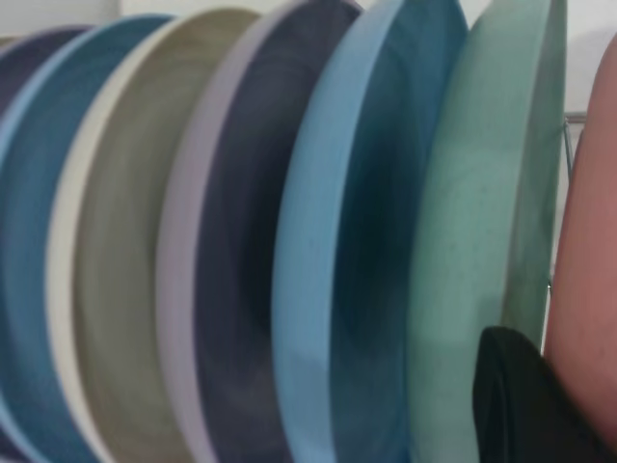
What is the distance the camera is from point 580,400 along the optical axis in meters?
0.10

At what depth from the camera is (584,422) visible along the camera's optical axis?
0.10 metres

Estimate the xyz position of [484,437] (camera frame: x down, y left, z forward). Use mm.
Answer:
(40, -34, 119)

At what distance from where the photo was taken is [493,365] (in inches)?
4.51

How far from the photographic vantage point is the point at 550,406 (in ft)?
0.32

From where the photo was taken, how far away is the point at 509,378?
4.12 inches

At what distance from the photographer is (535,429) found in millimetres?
90

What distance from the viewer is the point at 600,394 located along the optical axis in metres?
0.10

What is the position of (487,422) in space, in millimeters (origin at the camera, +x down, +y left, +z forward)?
(36, -34, 117)

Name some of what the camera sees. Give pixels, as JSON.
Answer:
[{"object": "pink plate", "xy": [588, 288]}, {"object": "mint-green plate", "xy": [481, 242]}]

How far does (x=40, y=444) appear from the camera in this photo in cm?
23.6
